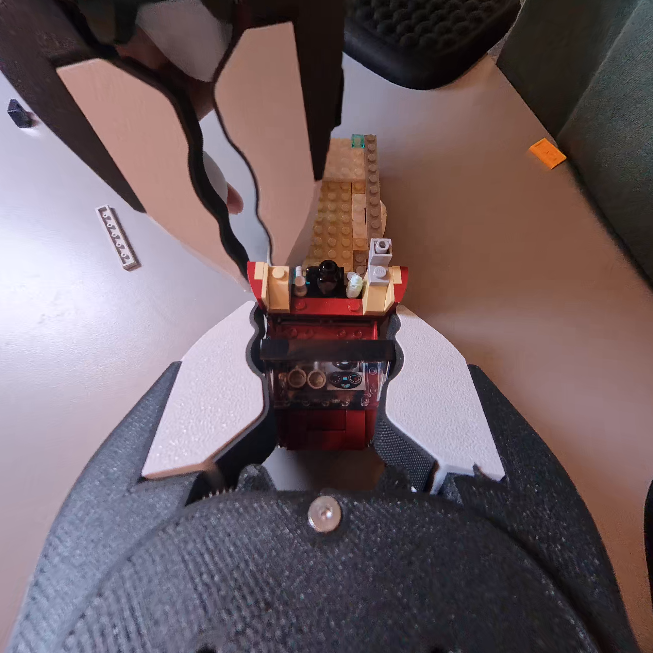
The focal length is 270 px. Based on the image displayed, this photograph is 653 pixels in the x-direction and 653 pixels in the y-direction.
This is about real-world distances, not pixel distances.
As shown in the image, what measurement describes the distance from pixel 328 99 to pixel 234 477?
0.11 m

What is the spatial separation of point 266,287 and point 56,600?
0.291 feet

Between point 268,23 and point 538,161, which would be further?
point 538,161

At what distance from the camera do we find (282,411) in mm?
113

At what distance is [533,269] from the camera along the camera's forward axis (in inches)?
7.33

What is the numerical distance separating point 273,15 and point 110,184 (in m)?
0.07

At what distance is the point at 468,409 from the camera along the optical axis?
0.07m

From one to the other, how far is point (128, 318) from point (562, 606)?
0.20m

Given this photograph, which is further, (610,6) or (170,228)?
(610,6)

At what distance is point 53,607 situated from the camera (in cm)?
4.2

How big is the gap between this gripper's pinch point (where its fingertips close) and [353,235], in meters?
0.05

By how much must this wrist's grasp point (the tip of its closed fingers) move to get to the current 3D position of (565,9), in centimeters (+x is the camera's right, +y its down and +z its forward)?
(16.3, -20.6, 4.2)

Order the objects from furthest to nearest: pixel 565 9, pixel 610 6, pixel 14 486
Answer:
1. pixel 565 9
2. pixel 610 6
3. pixel 14 486

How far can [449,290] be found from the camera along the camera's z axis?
17.7 cm

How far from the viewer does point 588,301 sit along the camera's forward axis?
182mm

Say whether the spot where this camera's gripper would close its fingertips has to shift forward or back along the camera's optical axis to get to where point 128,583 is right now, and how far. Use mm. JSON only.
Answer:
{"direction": "back", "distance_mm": 103}

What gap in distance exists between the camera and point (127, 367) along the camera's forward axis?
0.492 feet

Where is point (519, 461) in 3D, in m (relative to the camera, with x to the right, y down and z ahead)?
(0.044, 0.031, 0.063)

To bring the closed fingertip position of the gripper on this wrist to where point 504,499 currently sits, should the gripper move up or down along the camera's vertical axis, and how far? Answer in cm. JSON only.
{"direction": "down", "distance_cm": 4.5}

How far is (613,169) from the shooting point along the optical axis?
0.18m

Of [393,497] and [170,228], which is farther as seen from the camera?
[170,228]

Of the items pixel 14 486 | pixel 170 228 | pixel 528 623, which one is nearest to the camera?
pixel 528 623

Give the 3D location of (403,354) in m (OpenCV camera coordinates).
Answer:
(0.027, 0.010, 0.095)

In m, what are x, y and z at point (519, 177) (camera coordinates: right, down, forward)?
(0.147, -0.114, 0.209)

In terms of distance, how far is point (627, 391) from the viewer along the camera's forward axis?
0.17 metres

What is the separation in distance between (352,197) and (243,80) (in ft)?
0.32

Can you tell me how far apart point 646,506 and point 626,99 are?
23.1 centimetres
